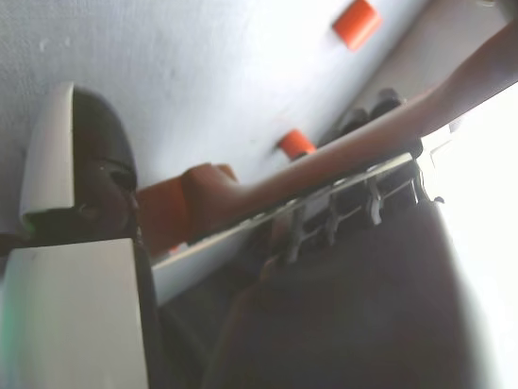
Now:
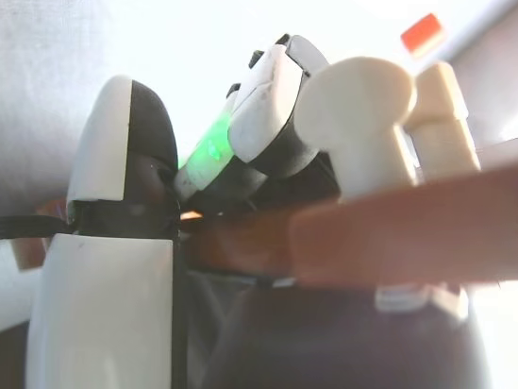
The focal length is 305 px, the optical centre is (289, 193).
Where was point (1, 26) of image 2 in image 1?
out of view
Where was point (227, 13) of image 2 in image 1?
[109, 13]
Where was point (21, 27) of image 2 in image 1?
out of view
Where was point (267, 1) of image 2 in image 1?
out of view
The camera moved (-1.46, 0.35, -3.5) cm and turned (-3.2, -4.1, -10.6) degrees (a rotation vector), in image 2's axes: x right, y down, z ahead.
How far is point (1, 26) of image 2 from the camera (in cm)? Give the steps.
Match in image 1: out of view, so can't triangulate
Depth: about 9.8 cm
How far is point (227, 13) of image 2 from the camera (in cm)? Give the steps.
Match in image 1: (109, 13)
Lens distortion: small
With the camera's turn undone = (109, 13) rotated by (3.2, 4.1, 10.6) degrees = (168, -32)
Parallax in x = 168 - 227 = -59 px
Pixels from centre = 168 - 289 = -121 px
Depth = (focal length * move right - pixels from centre * move ahead) / parallax = (305 * (-1.46) - (-121) * (-3.5)) / (-59) = (-445.3 - 423.5) / (-59) = -868.8 / (-59) = 14.7 cm
